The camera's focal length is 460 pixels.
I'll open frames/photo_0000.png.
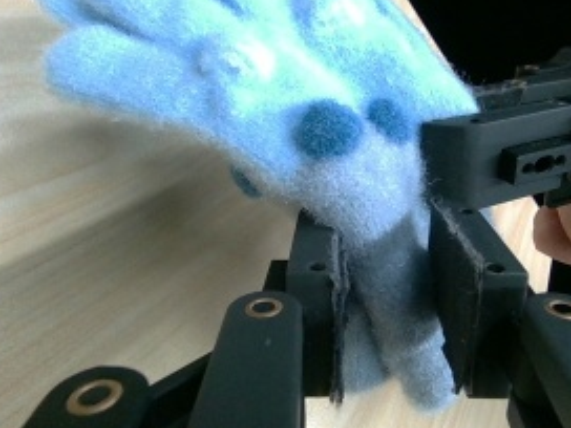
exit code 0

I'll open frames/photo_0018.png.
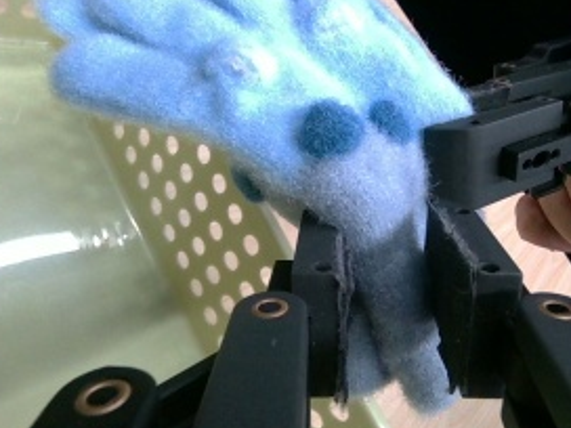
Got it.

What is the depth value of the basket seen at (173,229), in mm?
227 millimeters
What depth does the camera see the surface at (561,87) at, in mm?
144 millimeters
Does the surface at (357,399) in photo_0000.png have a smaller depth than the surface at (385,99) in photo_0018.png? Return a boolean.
False
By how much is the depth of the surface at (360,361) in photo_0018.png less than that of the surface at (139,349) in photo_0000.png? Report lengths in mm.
42 millimeters
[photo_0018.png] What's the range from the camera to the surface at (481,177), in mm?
113 millimeters
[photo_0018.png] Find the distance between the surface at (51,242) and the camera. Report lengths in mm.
220 millimeters
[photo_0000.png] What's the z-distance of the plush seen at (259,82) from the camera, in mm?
88 millimeters
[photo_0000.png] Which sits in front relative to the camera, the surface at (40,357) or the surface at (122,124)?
The surface at (40,357)
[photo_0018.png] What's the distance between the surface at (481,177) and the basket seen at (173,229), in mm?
155 millimeters
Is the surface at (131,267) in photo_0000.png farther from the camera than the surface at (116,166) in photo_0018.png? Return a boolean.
False
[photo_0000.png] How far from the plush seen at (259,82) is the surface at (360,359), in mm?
59 millimeters
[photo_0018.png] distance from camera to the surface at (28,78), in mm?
251 millimeters
